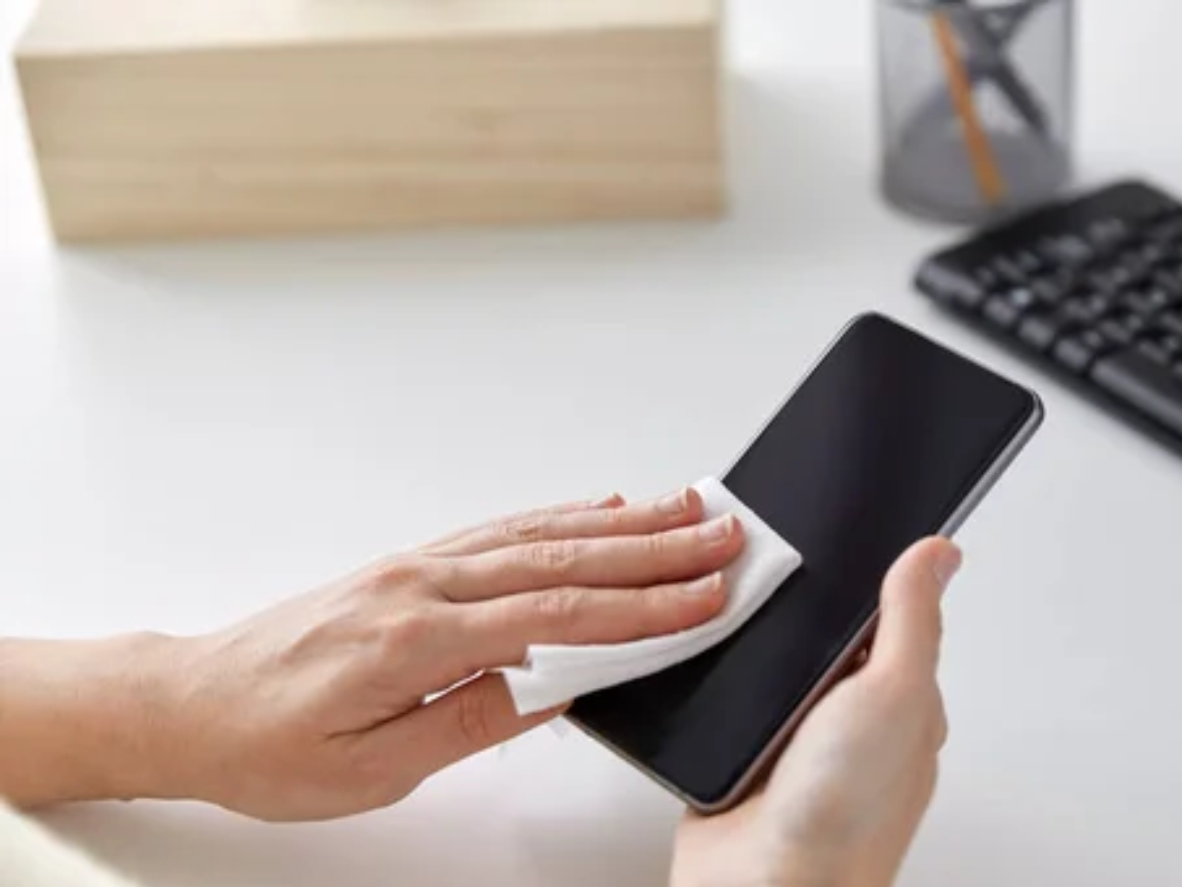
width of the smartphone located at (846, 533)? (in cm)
Maybe 5.9 cm.

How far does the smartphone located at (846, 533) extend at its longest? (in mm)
Roughly 165 mm.

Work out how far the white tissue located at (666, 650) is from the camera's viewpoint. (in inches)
I'd say 41.0 in.

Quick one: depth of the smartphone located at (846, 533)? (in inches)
Maybe 42.2 in.

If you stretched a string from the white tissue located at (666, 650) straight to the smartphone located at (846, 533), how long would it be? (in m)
Somewhere around 0.073 m.

